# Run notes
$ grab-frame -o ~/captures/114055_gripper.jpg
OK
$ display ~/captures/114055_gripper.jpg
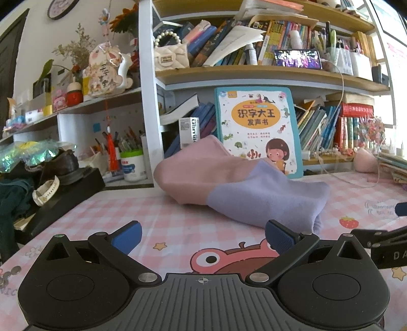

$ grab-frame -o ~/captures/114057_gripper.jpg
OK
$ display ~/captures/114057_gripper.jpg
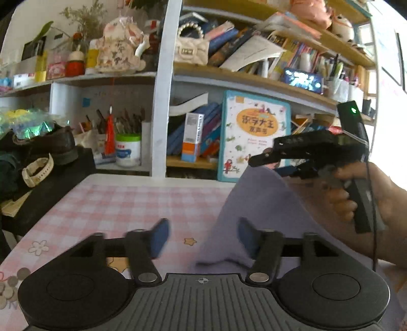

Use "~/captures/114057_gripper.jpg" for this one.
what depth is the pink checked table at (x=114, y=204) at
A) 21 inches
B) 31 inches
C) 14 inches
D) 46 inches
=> C
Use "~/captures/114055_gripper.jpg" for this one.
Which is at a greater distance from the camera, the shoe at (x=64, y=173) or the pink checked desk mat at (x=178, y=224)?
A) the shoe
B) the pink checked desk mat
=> A
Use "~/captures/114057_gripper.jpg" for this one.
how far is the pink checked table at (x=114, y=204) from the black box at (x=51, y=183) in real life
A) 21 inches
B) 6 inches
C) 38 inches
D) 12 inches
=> B
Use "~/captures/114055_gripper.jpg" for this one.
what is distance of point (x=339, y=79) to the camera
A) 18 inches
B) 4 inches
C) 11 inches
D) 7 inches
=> A
